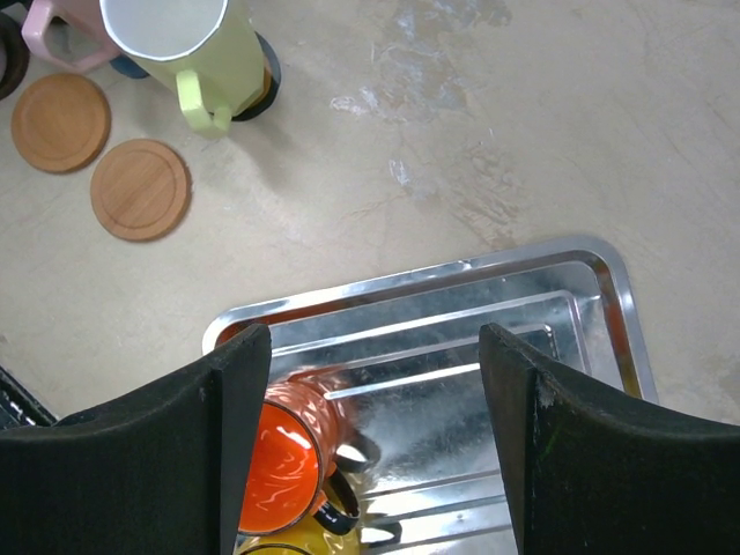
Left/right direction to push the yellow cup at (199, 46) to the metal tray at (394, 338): right.
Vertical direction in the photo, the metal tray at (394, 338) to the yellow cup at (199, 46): up.
